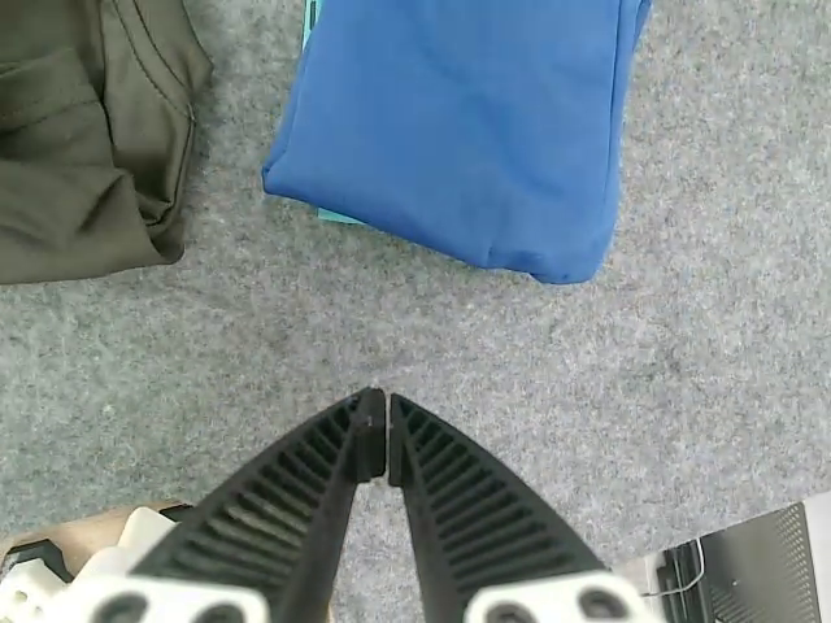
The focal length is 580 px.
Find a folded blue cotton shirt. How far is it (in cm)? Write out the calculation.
Location: (455, 117)
Edges: (291, 92), (619, 145)
Size in the image = √((619 − 291)² + (145 − 92)²) = 332 px
Real size ≈ 13.9 cm
Distance = focal length × real size ÷ size in the image = 580 × 13.9 ÷ 332 = 24.3 cm
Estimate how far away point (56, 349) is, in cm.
23.2
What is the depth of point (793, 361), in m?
0.36
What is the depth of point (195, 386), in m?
0.25
